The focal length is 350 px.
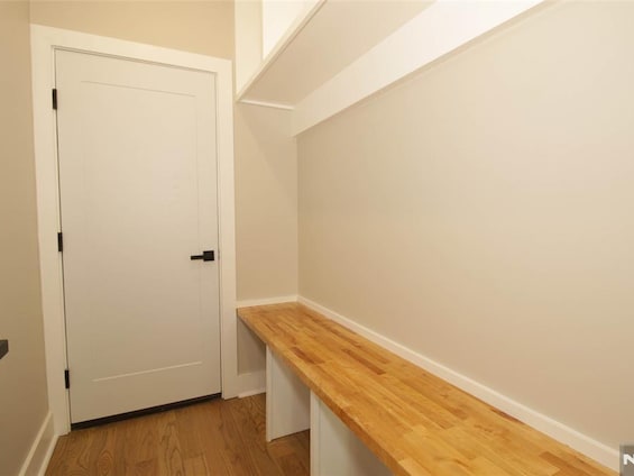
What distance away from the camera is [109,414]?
2.26m

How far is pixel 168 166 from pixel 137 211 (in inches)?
13.6

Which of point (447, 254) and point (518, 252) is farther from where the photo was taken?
point (447, 254)

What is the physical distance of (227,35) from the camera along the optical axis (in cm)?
242

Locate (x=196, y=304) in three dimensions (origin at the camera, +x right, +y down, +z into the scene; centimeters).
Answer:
(-81, 46, 242)

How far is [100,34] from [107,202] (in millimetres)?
988

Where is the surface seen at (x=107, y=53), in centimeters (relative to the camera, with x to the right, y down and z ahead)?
(-124, -109, 213)

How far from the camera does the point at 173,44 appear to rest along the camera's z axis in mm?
2282

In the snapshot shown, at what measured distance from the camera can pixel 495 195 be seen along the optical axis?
1.17 metres

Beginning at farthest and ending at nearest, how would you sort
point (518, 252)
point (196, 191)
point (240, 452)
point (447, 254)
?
1. point (196, 191)
2. point (240, 452)
3. point (447, 254)
4. point (518, 252)

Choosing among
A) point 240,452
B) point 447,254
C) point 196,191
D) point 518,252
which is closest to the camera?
point 518,252

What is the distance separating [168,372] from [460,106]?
2.33 metres

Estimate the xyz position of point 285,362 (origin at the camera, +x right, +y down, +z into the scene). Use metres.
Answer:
(-0.15, 0.59, 1.67)

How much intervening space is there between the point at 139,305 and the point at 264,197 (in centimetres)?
109

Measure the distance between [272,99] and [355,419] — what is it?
2.10 metres

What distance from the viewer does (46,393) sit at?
6.82 ft

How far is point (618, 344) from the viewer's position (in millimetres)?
866

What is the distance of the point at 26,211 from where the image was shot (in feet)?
6.07

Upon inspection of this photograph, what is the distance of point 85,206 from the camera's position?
2151mm

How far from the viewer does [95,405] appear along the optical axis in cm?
222

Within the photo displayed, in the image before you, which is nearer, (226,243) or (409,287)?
(409,287)

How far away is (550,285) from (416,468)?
644 mm

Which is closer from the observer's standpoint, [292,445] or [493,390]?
[493,390]
